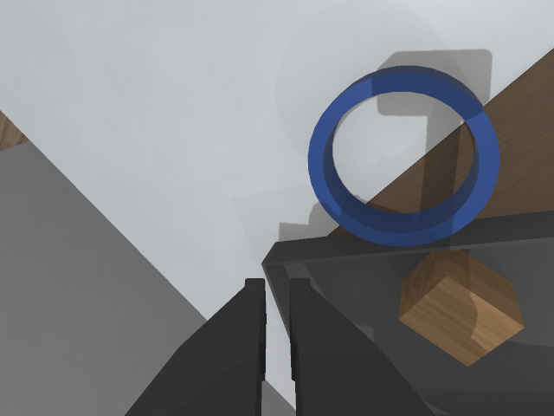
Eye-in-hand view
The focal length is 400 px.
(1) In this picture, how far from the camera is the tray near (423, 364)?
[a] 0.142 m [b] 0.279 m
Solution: b
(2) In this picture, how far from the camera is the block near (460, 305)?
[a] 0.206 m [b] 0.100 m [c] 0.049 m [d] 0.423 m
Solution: a
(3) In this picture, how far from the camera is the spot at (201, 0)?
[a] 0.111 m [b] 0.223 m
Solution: b
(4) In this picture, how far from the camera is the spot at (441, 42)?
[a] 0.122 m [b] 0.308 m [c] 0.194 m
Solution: c
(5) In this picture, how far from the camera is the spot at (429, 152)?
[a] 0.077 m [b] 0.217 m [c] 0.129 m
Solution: b
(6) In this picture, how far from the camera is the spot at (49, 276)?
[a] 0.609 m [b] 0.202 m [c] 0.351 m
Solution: a
